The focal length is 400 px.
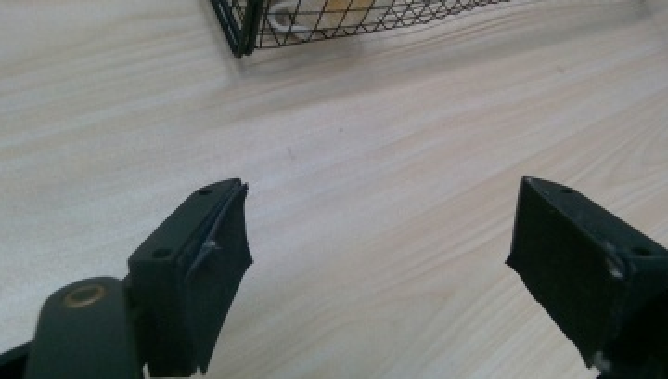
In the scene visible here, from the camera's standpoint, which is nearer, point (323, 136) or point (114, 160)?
point (114, 160)

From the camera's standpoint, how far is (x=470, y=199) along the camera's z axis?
207 millimetres

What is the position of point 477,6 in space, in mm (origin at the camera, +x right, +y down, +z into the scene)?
(96, -122, 262)

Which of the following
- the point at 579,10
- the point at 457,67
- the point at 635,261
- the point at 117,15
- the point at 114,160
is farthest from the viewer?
the point at 579,10

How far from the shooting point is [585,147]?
0.819 feet

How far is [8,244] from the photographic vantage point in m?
0.138

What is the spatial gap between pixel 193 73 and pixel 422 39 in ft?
0.433

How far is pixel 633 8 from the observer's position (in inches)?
12.97

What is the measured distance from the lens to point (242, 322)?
15.4 centimetres

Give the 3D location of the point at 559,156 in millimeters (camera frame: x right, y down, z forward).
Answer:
(136, -20, 239)

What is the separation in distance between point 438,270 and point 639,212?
0.506 ft

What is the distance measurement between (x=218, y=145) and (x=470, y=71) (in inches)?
6.15

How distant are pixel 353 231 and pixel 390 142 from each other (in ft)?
0.170

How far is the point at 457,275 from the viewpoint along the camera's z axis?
0.190 metres

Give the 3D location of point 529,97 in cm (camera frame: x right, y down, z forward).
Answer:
(12.3, -5.8, 24.8)

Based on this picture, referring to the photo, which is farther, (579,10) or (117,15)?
(579,10)

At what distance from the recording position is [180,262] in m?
0.067

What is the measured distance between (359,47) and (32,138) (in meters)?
0.154

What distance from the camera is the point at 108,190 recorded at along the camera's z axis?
0.504 ft

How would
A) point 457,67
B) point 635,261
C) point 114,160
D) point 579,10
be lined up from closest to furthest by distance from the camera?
point 635,261 → point 114,160 → point 457,67 → point 579,10

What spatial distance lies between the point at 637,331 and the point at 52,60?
0.206 metres

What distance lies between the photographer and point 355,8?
7.35 inches
